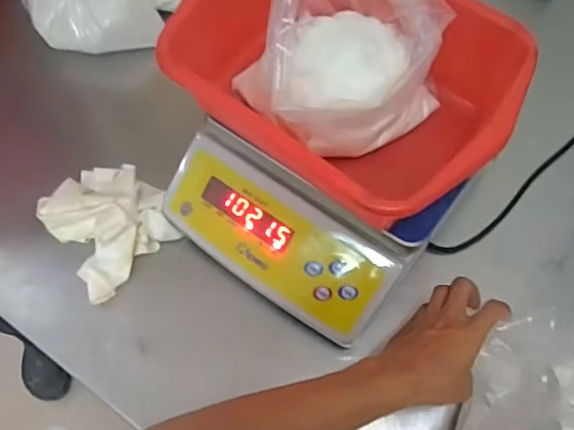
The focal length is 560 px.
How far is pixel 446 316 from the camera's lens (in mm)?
507

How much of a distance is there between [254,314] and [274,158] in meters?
0.174

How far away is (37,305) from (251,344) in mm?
238

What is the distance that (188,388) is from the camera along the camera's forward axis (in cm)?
57.6

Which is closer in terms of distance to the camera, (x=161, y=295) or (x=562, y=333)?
(x=562, y=333)

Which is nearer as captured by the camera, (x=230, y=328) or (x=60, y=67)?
(x=230, y=328)

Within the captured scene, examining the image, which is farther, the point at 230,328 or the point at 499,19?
the point at 230,328

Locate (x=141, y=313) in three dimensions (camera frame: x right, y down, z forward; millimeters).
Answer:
(-155, 105, 590)

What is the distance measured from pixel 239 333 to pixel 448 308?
8.66 inches

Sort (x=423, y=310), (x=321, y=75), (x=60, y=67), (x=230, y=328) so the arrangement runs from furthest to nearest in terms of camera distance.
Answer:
(x=60, y=67), (x=230, y=328), (x=423, y=310), (x=321, y=75)

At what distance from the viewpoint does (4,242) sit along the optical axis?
0.662 metres

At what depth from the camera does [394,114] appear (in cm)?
52.0

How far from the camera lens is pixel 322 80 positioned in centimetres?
48.8

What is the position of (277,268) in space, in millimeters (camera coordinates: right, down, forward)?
(-10, 54, 559)

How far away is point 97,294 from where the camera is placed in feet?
1.954

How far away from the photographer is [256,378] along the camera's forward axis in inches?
23.06

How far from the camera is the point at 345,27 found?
20.38 inches

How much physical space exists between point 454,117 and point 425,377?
0.253 meters

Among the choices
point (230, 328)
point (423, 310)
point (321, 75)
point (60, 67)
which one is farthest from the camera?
point (60, 67)

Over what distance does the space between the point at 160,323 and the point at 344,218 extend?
0.228 m

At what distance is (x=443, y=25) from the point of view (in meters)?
0.473

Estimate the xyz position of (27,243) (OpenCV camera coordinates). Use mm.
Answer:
(-306, 34, 657)
